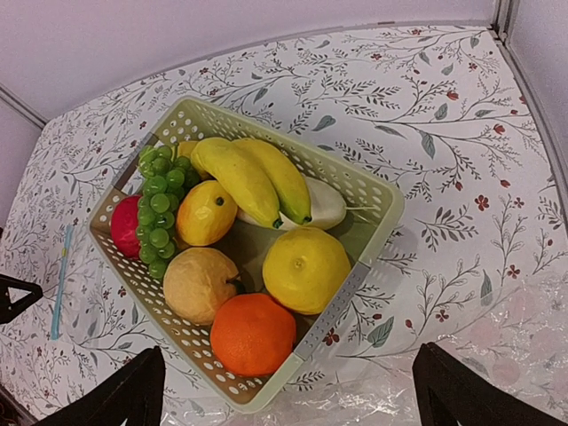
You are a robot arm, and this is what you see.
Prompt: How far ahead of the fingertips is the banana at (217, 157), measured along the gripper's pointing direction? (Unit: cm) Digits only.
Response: 18.1

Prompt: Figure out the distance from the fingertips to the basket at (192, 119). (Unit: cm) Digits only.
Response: 34.3

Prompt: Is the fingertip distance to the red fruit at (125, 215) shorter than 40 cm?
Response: Yes.

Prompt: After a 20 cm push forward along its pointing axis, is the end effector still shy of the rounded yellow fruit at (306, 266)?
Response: No.

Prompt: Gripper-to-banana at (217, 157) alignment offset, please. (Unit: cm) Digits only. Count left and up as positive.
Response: (5.7, 2.3)

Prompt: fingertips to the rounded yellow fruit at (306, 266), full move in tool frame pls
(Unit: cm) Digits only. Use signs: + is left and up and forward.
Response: (-1.6, -4.9, 12.7)

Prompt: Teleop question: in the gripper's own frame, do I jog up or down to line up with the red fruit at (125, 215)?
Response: down

